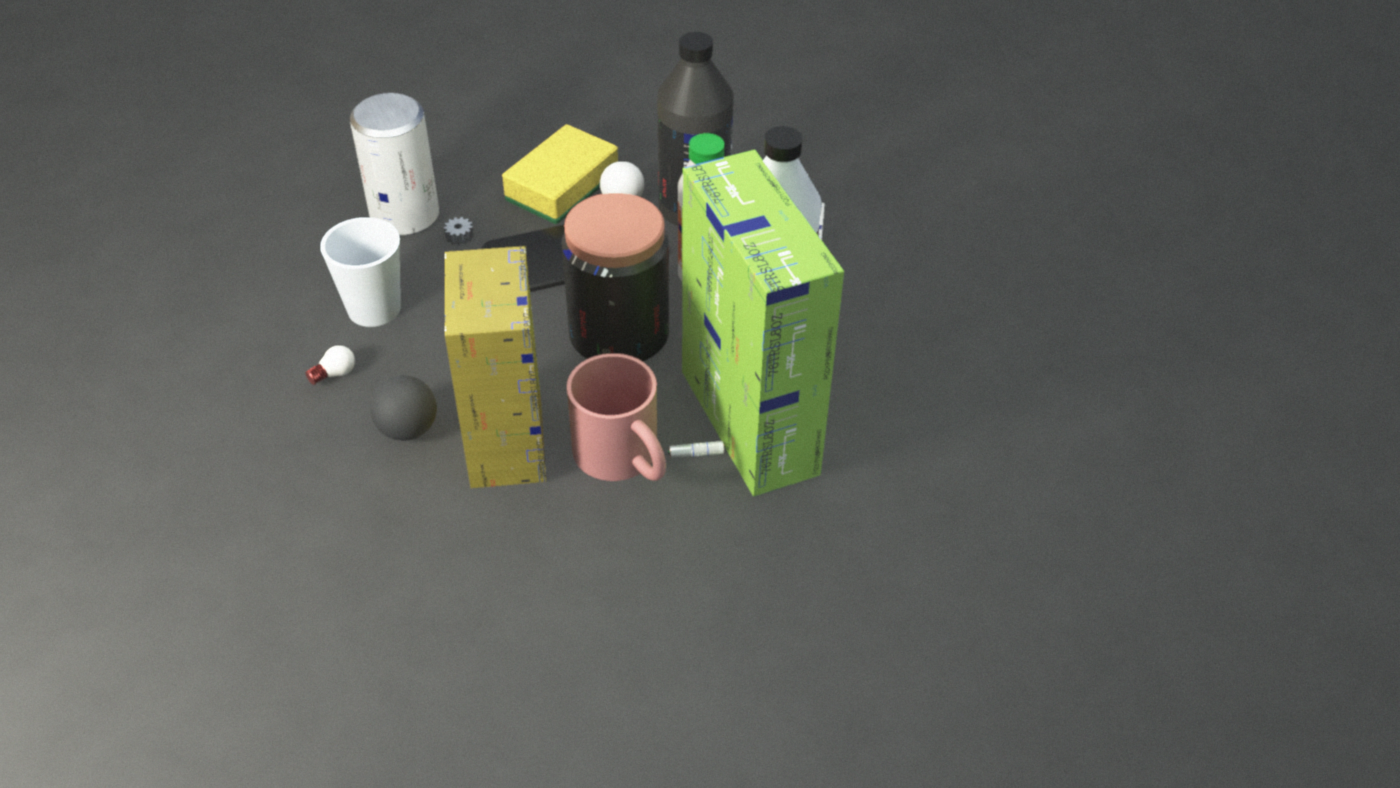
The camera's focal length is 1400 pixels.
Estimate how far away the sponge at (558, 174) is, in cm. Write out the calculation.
Real size: about 10.8 cm
Edge pixels: (520, 207), (600, 139)
Apparent size = sqrt((600 - 520)^2 + (207 - 139)^2) = 105 px
Depth = focal length * real size / apparent size = 1400 * 10.8 / 105 = 144.0 cm
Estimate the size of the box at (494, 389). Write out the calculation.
Real size: about 19.1 cm
Edge pixels: (480, 250), (505, 484)
Apparent size = sqrt((505 - 480)^2 + (484 - 250)^2) = 235 px
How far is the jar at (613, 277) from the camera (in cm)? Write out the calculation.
Real size: about 8.6 cm
Edge pixels: (564, 277), (668, 277)
Apparent size = 668 - 564 = 104 px
Depth = focal length * real size / apparent size = 1400 * 8.6 / 104 = 115.8 cm
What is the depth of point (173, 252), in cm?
131.7
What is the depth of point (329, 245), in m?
1.22
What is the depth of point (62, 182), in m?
1.39
